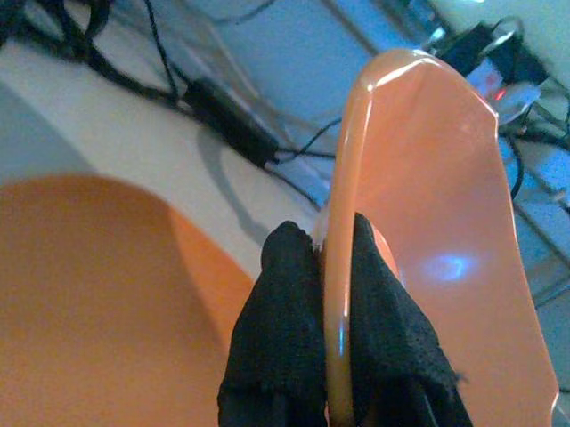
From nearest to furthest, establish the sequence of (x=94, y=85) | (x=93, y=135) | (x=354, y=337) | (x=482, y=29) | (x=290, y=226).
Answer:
(x=354, y=337), (x=290, y=226), (x=93, y=135), (x=94, y=85), (x=482, y=29)

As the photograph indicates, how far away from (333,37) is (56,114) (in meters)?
0.326

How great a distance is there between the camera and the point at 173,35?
461 mm

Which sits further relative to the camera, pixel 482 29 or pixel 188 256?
pixel 482 29

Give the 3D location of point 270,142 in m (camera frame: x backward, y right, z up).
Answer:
(-0.468, -0.025, 0.094)

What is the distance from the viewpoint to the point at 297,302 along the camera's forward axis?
64 millimetres

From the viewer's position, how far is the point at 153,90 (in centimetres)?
37.8

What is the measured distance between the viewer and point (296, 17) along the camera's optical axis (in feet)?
1.444

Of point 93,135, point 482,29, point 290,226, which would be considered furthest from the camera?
point 482,29

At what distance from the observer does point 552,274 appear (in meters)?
0.504

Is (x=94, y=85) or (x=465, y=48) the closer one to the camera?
(x=94, y=85)

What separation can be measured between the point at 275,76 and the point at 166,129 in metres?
0.180

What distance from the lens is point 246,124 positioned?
1.483ft

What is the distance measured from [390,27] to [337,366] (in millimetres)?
450

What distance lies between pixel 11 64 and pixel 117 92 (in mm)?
90

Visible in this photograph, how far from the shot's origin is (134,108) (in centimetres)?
33.5

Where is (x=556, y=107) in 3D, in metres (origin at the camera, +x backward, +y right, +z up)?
(-0.482, 0.359, 0.146)

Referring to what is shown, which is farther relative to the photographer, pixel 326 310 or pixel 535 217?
pixel 535 217

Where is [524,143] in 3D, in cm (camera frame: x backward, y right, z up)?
(-46.6, 30.5, 9.4)

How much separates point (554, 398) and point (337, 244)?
187 mm

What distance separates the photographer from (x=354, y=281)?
0.068m

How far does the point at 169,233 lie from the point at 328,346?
17.2 cm

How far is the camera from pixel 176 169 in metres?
0.320
